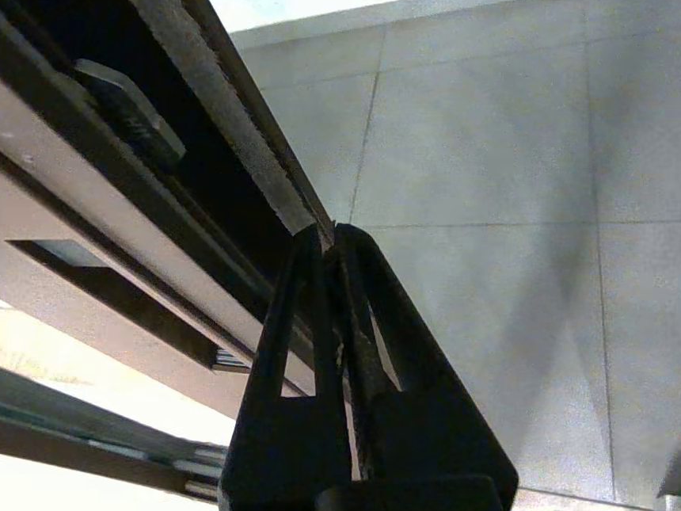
> Estimate the camera's range to pixel <281, 93>.
approx. 192 cm
> What's the camera's distance to pixel <622, 261>?
approx. 125 cm
> How far apart, point to point, are pixel <483, 295> and pixel <497, 362>?
approx. 17 cm
> Find the distance between pixel <629, 37> and the camera.
approx. 154 cm
> camera to pixel <505, 70> distance pls
approx. 163 cm
> Out of pixel <584, 75> and pixel <497, 362>, which is closer in?
pixel <497, 362>
